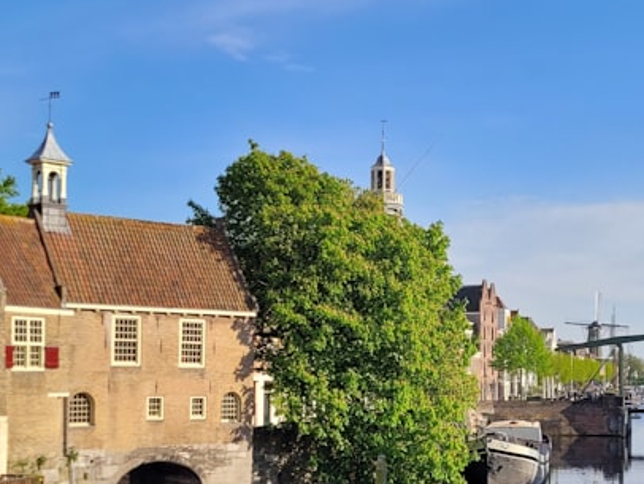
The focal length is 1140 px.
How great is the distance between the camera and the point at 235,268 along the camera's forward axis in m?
53.1

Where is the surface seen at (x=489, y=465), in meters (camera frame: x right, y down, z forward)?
(9.67, 12.95, 64.56)

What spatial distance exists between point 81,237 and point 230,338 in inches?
302

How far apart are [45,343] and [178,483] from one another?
396 inches

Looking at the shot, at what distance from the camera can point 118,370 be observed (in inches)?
1877

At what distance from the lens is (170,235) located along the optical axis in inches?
2069

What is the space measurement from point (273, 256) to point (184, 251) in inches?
161

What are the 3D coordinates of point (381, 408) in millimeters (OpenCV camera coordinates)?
(2615, 7357, 49818)

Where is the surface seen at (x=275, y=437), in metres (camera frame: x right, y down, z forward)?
(-2.19, 9.16, 53.22)

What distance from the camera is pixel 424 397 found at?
50446mm

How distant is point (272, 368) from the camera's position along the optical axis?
169 feet

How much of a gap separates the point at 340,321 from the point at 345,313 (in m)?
0.43

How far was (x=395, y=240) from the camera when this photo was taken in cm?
5148

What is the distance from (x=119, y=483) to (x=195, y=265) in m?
10.5

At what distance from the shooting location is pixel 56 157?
1994 inches

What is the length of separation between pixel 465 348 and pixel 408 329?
20.7 ft

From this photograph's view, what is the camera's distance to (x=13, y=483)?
42.3 metres

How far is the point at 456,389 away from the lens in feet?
173
